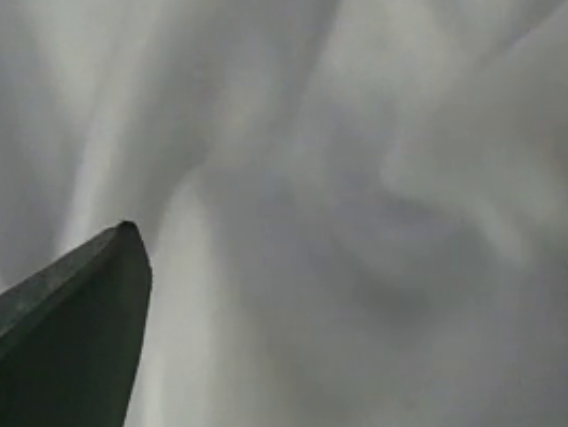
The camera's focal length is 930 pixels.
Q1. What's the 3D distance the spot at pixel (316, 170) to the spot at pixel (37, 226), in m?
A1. Looks like 0.066 m.

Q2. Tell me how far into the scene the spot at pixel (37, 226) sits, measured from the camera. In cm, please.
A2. 21.4 cm from the camera.

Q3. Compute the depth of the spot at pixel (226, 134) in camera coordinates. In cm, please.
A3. The depth is 19.3 cm.

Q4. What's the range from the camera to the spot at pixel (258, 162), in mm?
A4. I'd estimate 194 mm.

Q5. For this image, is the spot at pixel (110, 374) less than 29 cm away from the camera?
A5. yes

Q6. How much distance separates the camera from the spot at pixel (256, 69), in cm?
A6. The camera is 18.9 cm from the spot at pixel (256, 69).

